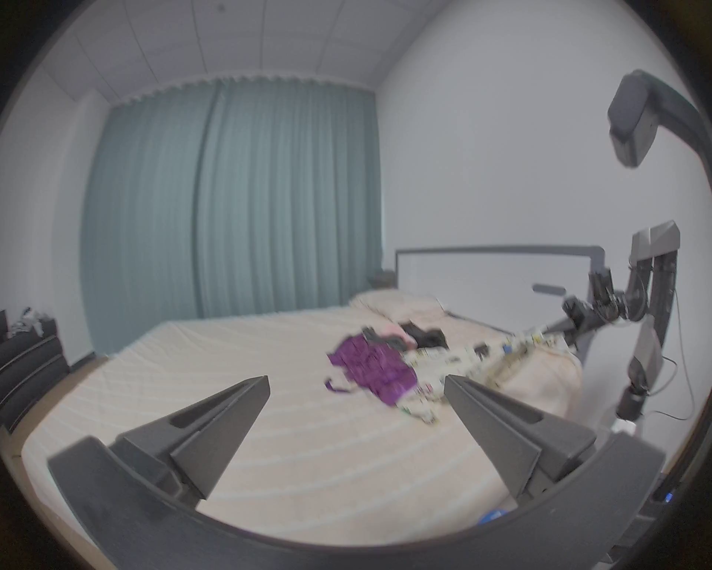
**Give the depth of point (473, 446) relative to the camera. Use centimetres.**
29.4 cm

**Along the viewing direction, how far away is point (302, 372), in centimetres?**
64.7 cm

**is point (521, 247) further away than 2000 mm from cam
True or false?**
false

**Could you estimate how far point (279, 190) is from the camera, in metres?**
1.550 m

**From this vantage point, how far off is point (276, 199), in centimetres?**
155.0 cm

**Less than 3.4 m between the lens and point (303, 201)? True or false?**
true

